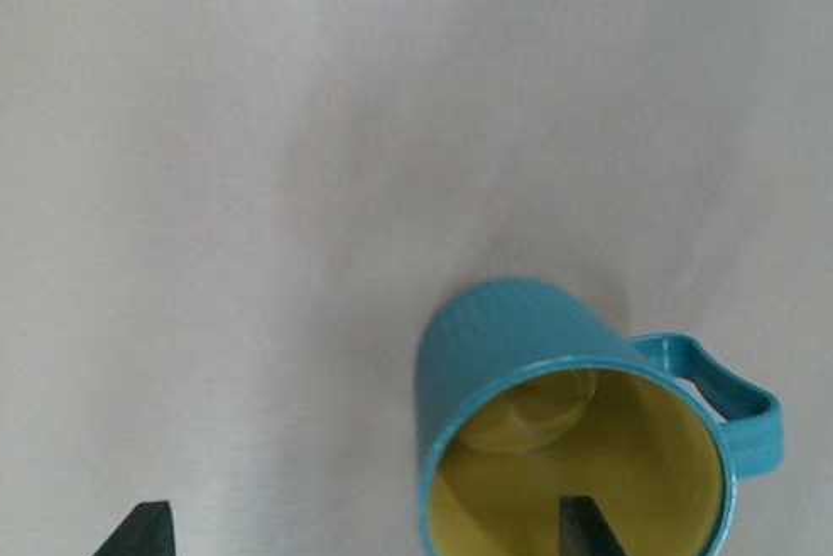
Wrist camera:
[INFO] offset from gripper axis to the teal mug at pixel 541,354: Right by 46 mm, up by 36 mm.
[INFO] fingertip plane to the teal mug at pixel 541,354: 15 mm.
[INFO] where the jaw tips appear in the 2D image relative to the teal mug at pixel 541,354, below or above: Below.
